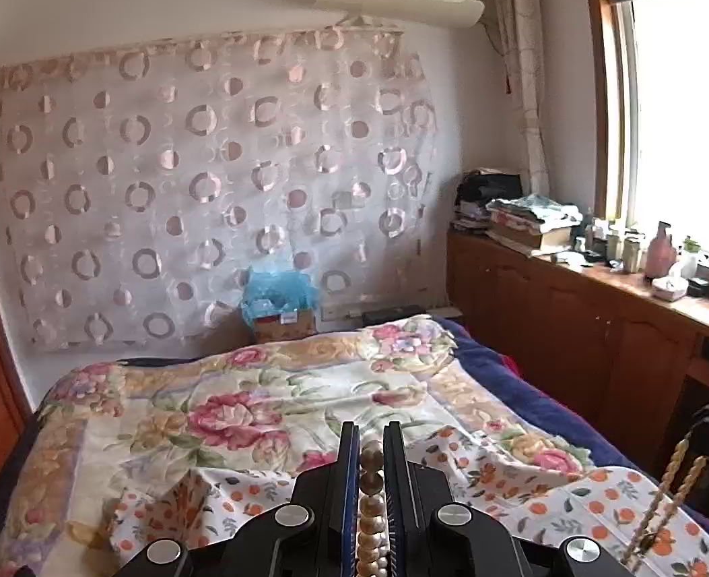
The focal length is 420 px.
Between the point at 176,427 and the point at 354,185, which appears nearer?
the point at 176,427

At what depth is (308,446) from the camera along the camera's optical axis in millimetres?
933

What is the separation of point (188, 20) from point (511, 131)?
1.819m

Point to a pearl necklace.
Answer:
[369, 554]

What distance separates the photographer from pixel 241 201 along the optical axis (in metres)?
1.942

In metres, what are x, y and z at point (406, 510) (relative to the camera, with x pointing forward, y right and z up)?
(0.076, 0.010, -0.045)

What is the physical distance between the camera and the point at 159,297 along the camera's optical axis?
189.7 centimetres

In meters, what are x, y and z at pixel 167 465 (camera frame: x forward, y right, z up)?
(0.850, -0.450, -0.408)

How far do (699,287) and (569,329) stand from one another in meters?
0.589

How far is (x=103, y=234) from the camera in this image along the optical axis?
5.634 feet

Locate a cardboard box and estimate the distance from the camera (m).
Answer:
[285,329], 1.903 m

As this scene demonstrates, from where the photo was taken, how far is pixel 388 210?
2162 millimetres

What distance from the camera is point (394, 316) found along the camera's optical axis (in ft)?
7.167

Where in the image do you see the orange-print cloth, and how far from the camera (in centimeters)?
(629, 520), 34.0 centimeters

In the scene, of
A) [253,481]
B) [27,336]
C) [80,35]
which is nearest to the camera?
[253,481]

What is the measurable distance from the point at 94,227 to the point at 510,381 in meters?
1.889

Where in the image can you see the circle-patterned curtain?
(211, 183)

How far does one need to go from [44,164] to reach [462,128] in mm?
2214

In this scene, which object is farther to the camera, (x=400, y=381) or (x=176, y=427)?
(x=400, y=381)

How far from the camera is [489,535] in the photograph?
0.066m

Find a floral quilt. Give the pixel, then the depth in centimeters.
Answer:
(265, 406), 111.7 centimeters

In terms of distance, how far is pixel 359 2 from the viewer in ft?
5.746
